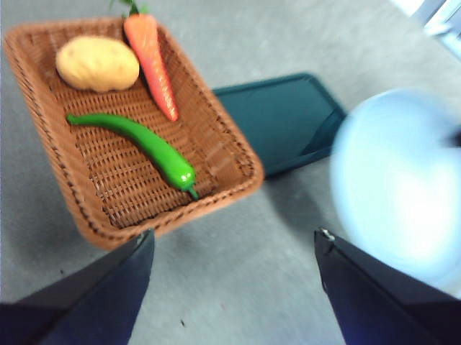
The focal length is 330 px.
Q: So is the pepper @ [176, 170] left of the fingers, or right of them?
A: Left.
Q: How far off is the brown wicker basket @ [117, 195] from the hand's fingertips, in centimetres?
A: 24.8 cm.
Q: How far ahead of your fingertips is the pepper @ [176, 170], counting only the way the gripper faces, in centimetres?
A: 21.4 cm.
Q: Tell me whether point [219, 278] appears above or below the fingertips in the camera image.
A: Below.
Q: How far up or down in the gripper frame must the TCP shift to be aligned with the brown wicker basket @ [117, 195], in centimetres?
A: Down 7.3 cm.
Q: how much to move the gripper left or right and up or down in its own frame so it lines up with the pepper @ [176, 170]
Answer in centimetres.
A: Left 6.3 cm; down 4.9 cm.
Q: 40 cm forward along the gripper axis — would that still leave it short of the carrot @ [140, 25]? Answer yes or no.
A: No.
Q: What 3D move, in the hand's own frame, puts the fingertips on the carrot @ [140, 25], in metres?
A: Left 0.117 m; up 0.100 m; forward 0.325 m.
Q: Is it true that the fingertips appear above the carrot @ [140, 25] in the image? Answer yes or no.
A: No.
